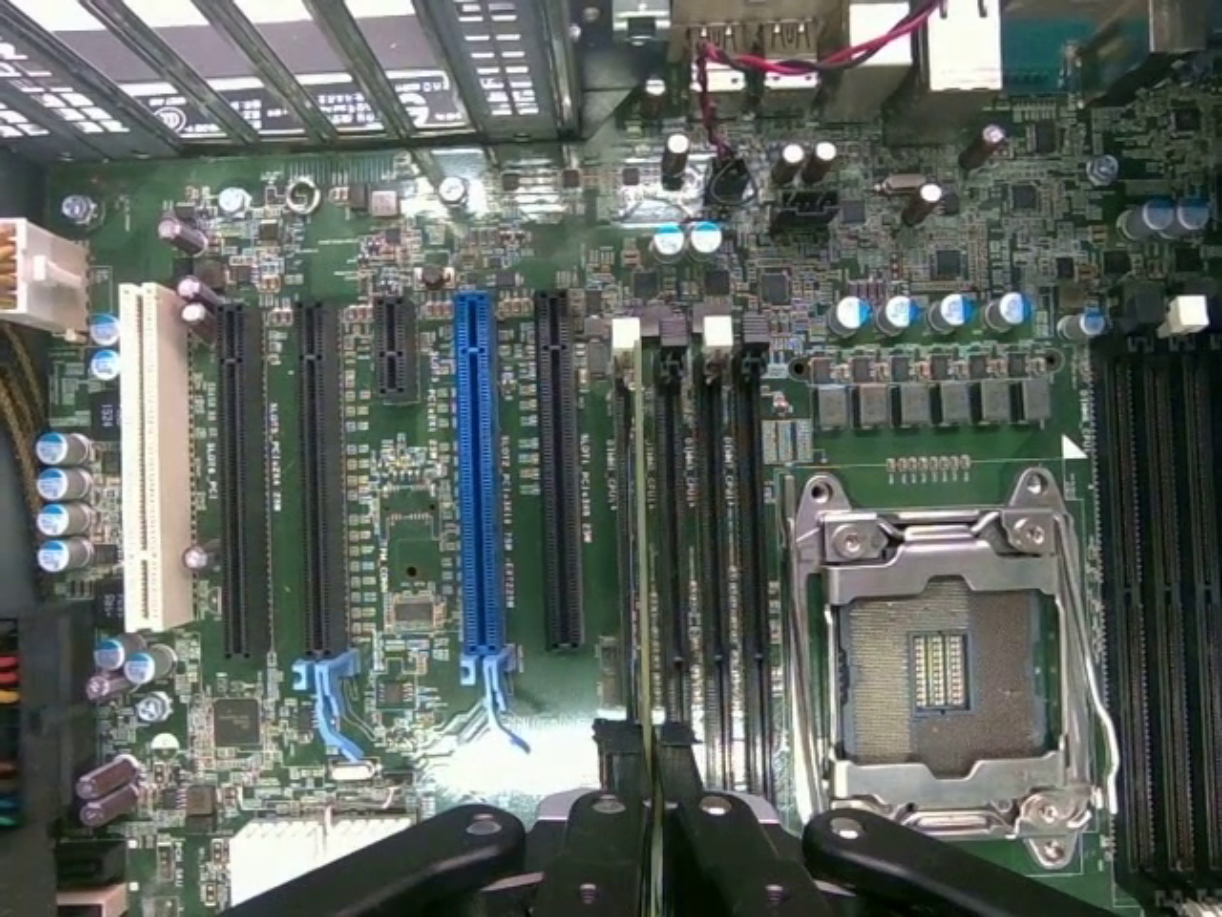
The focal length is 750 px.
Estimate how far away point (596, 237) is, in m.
0.198
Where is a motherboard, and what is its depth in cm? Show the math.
Location: (451, 472)
Endpoints: (43, 502), (1098, 497)
Apparent size = √((1098 - 43)² + (502 - 497)²) = 1055 px
Physical size ≈ 27.3 cm
Distance from the camera = focal length × physical size / apparent size = 750 × 27.3 / 1055 = 19.4 cm
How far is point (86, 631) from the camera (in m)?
0.189
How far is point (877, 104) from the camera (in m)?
0.189
